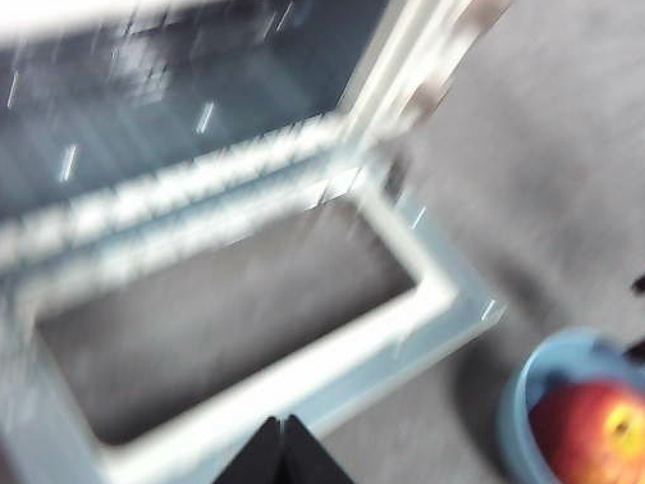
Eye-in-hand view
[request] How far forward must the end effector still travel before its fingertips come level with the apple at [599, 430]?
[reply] 0.181 meters more.
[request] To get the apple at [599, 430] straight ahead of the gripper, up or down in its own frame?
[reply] The gripper should go down.
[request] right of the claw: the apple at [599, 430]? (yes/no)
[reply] Yes
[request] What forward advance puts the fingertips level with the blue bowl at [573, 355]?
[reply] Approx. 0.239 meters.
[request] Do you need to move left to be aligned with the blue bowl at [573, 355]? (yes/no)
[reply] No
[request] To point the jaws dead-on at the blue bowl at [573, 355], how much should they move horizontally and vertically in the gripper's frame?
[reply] It's 0.189 meters right and 0.102 meters down.
